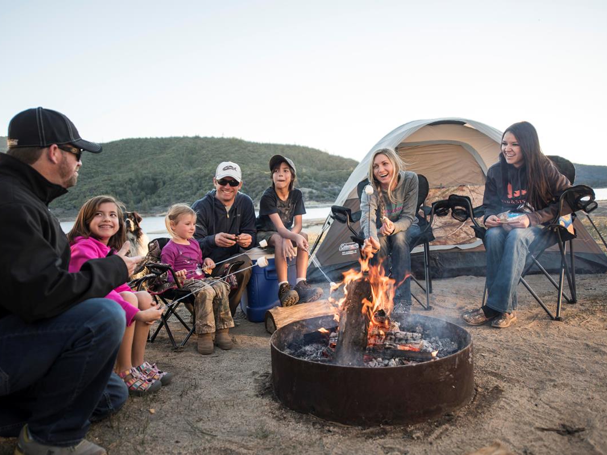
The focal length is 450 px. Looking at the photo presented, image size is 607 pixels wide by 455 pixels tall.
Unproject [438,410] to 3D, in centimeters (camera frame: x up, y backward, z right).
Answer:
(-90, -217, 66)

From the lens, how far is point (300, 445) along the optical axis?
201cm

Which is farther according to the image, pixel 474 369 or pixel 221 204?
pixel 221 204

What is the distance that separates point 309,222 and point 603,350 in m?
13.4

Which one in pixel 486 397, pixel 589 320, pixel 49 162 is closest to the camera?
pixel 49 162

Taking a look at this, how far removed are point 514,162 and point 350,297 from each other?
2.24 m

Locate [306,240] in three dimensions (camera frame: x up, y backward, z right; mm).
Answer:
(-124, -4219, 24)

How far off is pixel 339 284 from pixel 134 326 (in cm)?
171

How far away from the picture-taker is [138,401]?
258cm

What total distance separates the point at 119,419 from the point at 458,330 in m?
1.96

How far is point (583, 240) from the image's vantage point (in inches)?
210

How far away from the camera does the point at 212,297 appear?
11.5 ft

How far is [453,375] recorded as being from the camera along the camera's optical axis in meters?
2.20

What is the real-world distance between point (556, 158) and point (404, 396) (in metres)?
3.17

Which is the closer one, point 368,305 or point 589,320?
point 368,305

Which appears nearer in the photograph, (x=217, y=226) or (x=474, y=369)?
(x=474, y=369)

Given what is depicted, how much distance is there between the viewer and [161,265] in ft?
10.5

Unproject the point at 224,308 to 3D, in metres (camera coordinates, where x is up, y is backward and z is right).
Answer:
(-0.65, -3.59, -0.63)

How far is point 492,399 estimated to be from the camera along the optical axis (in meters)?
2.36

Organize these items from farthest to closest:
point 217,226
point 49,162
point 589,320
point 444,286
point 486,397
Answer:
1. point 444,286
2. point 217,226
3. point 589,320
4. point 486,397
5. point 49,162

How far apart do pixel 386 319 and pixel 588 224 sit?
952 cm

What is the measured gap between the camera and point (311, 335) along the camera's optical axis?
3.02 m

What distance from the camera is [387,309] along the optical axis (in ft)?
9.84
